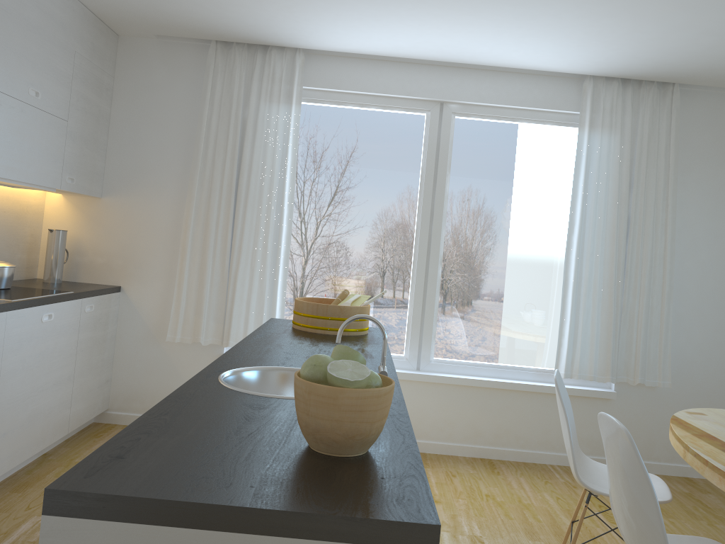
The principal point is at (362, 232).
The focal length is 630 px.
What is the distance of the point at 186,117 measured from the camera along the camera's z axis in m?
4.40

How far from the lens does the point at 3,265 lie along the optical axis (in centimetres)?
347

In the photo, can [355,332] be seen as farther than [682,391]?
No

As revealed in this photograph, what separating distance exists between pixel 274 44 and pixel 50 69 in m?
1.43

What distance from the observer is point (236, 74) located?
171 inches

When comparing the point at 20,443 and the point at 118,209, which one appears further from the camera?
the point at 118,209

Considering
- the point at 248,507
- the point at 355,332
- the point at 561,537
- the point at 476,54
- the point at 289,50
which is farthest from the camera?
the point at 289,50

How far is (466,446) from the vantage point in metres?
4.34

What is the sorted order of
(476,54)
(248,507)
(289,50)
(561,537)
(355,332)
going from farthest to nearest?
(289,50), (476,54), (561,537), (355,332), (248,507)

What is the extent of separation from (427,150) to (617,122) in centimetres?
132

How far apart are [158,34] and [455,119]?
2.15m

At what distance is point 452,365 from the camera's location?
4419 mm

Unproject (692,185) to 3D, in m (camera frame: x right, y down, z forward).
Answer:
(2.31, -0.33, 4.40)

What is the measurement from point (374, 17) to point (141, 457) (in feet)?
9.99

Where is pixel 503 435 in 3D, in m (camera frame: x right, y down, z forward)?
(0.97, 1.41, 4.35)

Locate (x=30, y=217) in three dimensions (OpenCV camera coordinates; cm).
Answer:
(-223, -10, 422)

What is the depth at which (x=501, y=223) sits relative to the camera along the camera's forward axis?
14.7ft

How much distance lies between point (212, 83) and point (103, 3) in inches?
33.2

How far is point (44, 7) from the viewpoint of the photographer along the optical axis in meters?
3.42

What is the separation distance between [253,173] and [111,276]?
1232 millimetres

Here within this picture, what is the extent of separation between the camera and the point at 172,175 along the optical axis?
4.39m

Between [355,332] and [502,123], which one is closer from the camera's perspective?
[355,332]

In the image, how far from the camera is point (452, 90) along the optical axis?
14.5ft
